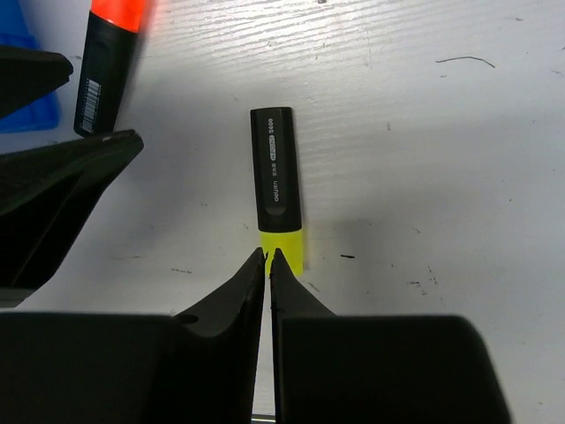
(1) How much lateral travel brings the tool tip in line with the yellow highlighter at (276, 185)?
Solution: 0.1 inches right
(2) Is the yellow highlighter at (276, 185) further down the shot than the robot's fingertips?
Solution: no
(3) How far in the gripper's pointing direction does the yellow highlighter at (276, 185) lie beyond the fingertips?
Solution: about 2.4 inches
